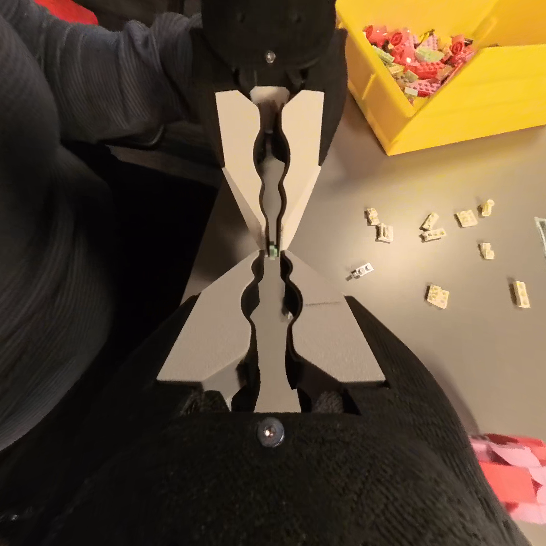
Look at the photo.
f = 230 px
### Could you estimate how far point <526, 290> is from the camera? Round it. Tell me briefly.
Point <526, 290> is at a depth of 0.22m.

### Let me know the depth of the yellow bin at <457, 112>. Round it. Tell me briefly.
In this image, the depth of the yellow bin at <457, 112> is roughly 0.21m.

### Depth-wise, which is further back, point <409, 30> or point <70, 275>? Tell me briefly.
Seen from the camera, of point <409, 30> and point <70, 275> the further one is point <409, 30>.

### Figure out whether point <360, 355> or point <84, 59> is nearer the camera. Tell me briefly.
From the camera's viewpoint, the closer of point <84, 59> and point <360, 355> is point <360, 355>.

### what is distance between point <71, 267> and the yellow bin at <457, 112>
Round it. Tell me briefly.
The straight-line distance between point <71, 267> and the yellow bin at <457, 112> is 0.36m.

